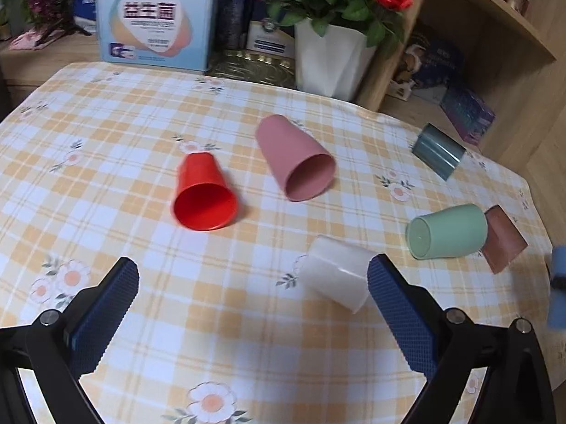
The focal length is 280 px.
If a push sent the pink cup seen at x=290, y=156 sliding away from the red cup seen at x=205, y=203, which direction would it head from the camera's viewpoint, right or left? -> right
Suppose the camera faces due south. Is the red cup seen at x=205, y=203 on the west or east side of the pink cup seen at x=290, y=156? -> east
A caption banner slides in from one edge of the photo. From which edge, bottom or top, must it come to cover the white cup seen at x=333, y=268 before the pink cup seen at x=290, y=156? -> bottom
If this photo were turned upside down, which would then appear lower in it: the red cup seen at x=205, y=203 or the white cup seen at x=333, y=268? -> the red cup
